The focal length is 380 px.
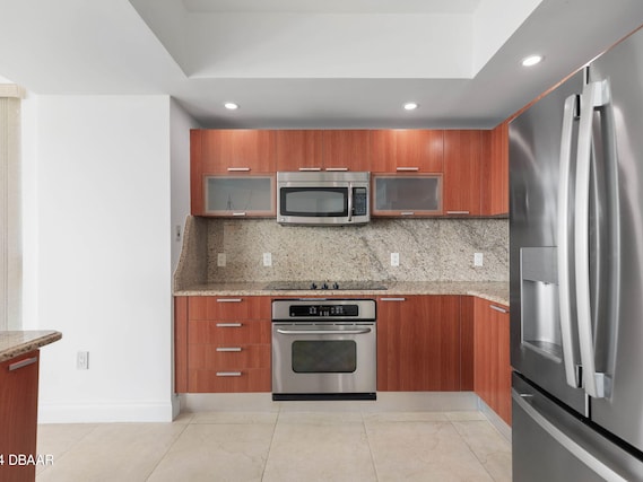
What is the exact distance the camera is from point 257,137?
2975mm

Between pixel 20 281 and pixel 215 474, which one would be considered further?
pixel 20 281

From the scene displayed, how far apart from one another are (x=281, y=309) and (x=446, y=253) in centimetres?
153

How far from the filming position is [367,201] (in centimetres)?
294

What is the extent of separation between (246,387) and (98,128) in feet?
6.81

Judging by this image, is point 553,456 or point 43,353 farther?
point 43,353

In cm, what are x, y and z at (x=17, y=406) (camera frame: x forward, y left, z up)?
(123, 97, -53)

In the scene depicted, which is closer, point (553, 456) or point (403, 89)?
point (553, 456)

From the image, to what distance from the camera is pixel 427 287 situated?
9.34ft

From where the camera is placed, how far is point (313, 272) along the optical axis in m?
3.29

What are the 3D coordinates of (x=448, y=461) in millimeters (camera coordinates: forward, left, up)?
(2123, -706, -1229)

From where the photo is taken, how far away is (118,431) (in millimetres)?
2485

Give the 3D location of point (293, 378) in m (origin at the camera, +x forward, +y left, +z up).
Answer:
(2.68, 0.20, -0.97)

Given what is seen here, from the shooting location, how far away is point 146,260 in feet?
8.67

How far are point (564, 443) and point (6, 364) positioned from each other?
5.46 ft

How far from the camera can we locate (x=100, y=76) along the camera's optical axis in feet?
7.71

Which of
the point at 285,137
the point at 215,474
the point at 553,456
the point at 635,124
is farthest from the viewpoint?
the point at 285,137

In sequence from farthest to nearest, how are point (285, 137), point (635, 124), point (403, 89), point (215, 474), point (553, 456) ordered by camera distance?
point (285, 137)
point (403, 89)
point (215, 474)
point (553, 456)
point (635, 124)

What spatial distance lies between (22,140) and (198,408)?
232 centimetres

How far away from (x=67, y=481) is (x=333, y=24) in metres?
2.94

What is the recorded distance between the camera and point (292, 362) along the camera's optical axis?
2.69 meters

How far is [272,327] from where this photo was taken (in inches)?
106

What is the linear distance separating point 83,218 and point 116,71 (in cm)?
102
